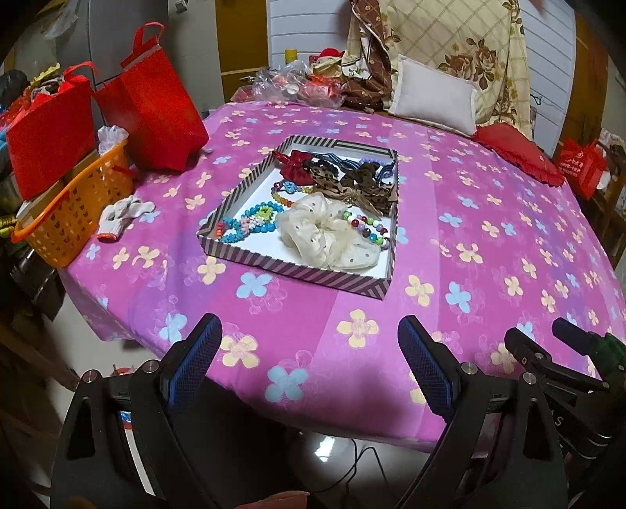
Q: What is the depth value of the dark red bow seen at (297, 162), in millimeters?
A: 405 millimeters
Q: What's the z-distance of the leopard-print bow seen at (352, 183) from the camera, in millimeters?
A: 358 millimeters
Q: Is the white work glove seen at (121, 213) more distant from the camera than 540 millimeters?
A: no
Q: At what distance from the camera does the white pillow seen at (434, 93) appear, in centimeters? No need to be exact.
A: 77 centimeters
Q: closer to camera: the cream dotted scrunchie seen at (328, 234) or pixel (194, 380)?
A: pixel (194, 380)
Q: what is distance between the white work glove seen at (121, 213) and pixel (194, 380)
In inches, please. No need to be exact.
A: 15 inches
